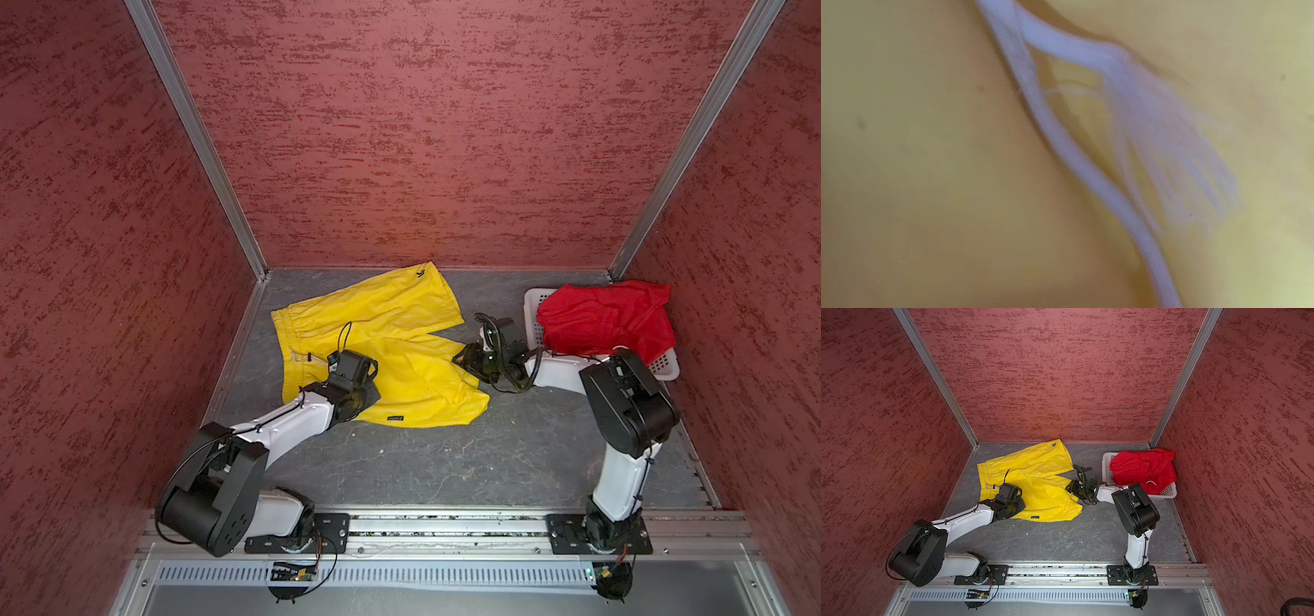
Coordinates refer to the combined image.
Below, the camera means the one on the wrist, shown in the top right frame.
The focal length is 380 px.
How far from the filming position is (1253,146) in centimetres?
9.4

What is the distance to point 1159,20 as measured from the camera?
9.0 centimetres

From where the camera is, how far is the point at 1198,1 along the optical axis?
0.091m

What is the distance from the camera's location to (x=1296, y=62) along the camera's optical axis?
95mm

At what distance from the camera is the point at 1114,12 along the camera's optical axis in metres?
0.089

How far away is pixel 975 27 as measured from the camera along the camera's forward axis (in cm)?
8.5

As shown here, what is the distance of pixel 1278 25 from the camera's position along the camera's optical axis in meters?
0.094

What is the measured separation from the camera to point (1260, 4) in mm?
94

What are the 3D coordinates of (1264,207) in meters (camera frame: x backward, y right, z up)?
(-0.093, 0.053, -0.013)

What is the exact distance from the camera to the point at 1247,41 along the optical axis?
93mm

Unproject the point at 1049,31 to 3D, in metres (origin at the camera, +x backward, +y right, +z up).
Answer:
(-0.086, -0.002, 0.024)
